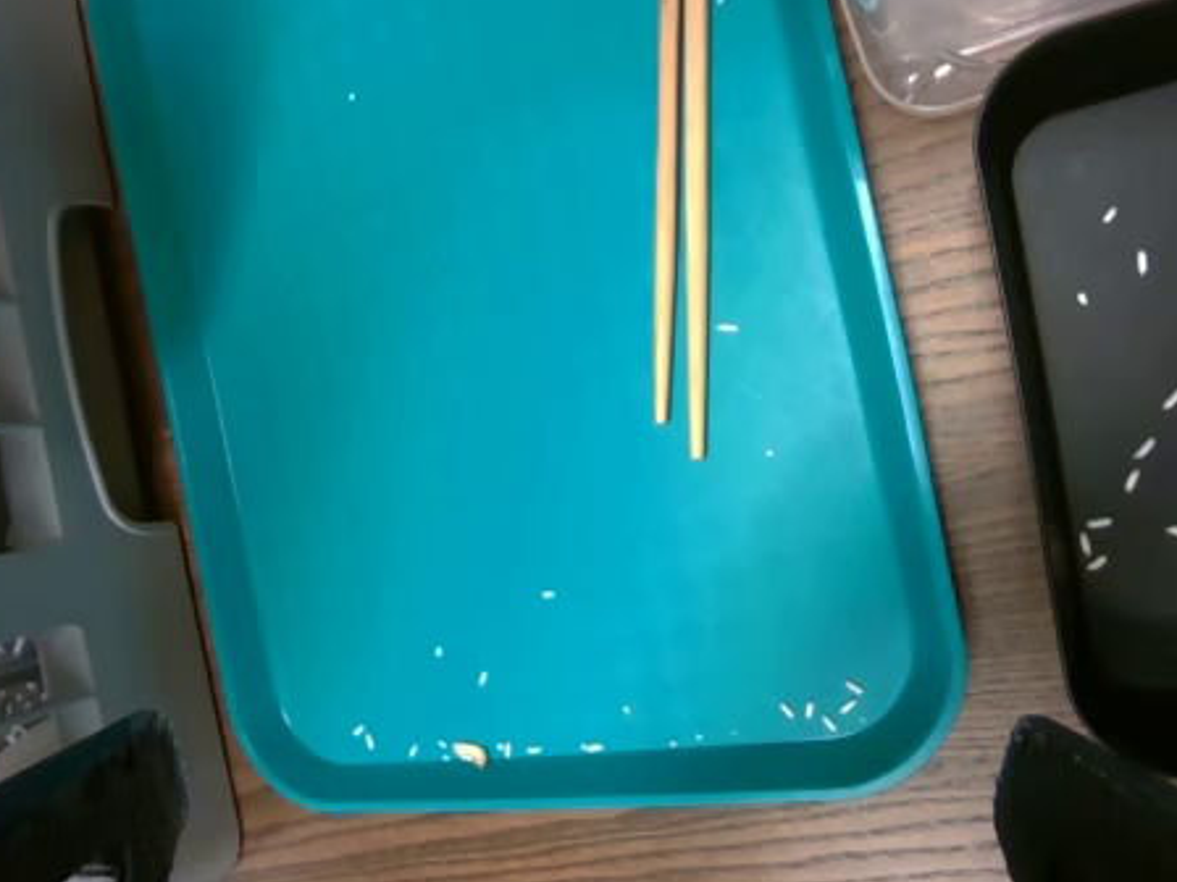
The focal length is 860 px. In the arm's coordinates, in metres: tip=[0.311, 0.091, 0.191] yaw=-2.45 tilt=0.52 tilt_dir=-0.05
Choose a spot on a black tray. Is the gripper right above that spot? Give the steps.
Black tray: at (1138, 111)
Where the gripper would land: (828, 511)
Offset right in the image: about 0.080 m
Offset up in the image: about 0.117 m
Image right, in the arm's axes = (cos(yaw), sin(yaw)) = (cos(-2.45), sin(-2.45)) = (-0.770, -0.638)
Image up, in the arm's axes = (-sin(yaw), cos(yaw)) = (0.638, -0.770)
Move = offset right * image right + offset up * image up = 0.080 * (-0.770, -0.638) + 0.117 * (0.638, -0.770) = (0.013, -0.141) m
Goal = tip + move = (0.311, 0.091) + (0.013, -0.141) = (0.324, -0.050) m
Distance to move = sqrt(0.013^2 + (-0.141)^2) = 0.142 m
Lined up (within 0.02 m)? 0.142 >= 0.02, so no
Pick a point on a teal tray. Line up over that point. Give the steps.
Teal tray: at (560, 597)
Where the gripper would land: (828, 511)
Offset right in the image: about -0.096 m
Offset up in the image: about -0.039 m
Image right, in the arm's axes = (cos(yaw), sin(yaw)) = (cos(-2.45), sin(-2.45)) = (-0.770, -0.638)
Image up, in the arm's axes = (-sin(yaw), cos(yaw)) = (0.638, -0.770)
Move = offset right * image right + offset up * image up = -0.096 * (-0.770, -0.638) + (-0.039) * (0.638, -0.770) = (0.049, 0.091) m
Goal = tip + move = (0.311, 0.091) + (0.049, 0.091) = (0.360, 0.182) m
Distance to move = sqrt(0.049^2 + 0.091^2) = 0.103 m
Lined up already (within 0.02 m)? 0.103 >= 0.02, so no
